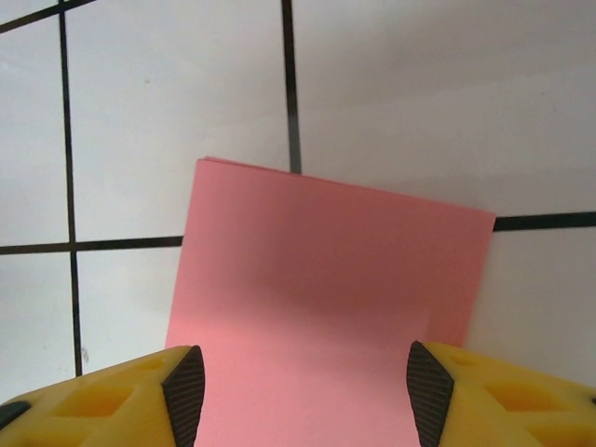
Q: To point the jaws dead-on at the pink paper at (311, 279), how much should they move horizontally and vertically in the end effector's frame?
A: right 0.2 centimeters, up 0.6 centimeters
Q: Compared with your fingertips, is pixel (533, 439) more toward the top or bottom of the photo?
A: bottom
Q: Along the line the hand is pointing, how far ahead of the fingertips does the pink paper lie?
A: 2.9 centimeters
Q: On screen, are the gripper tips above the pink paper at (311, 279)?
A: no
